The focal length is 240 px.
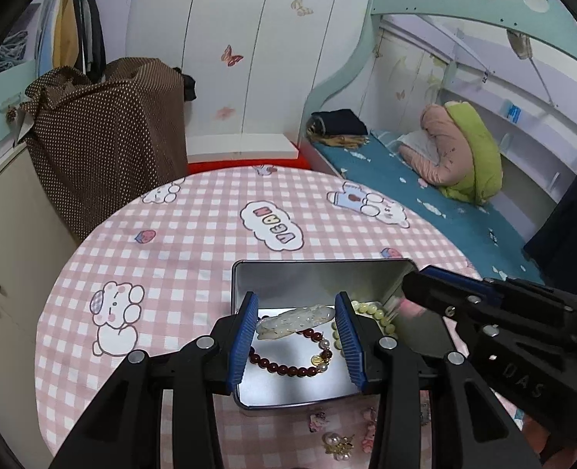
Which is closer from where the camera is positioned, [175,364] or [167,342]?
[175,364]

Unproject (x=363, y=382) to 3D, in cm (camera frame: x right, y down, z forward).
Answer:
(2.4, 4.8, 6.3)

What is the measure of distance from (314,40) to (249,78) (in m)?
0.455

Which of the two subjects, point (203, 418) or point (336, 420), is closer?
point (203, 418)

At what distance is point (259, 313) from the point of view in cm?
19.4

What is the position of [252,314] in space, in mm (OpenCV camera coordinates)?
(-17, 39, 110)

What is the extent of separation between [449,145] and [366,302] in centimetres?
130.2

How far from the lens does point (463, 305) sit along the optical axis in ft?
0.277

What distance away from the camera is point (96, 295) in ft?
0.563

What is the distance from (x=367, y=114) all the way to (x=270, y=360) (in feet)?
5.621

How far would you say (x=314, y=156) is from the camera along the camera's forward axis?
1.300 meters

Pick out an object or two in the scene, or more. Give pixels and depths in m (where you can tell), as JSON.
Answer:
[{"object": "pale yellow-green bead bracelet", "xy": [372, 310]}, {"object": "open silver tin", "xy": [318, 275], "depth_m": 0.173}, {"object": "small pink charm", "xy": [407, 310], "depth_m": 0.177}, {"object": "dark red bead bracelet", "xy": [284, 368]}, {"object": "dotted brown cover", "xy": [103, 144], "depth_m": 0.481}, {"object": "whitish translucent ornament", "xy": [296, 321], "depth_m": 0.118}]

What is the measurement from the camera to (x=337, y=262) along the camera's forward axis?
16.5 centimetres

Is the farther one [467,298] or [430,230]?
[430,230]

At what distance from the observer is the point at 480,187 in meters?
1.008

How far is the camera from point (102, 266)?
19.7 centimetres

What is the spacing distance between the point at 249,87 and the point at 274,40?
328mm

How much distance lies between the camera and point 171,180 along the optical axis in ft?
2.564
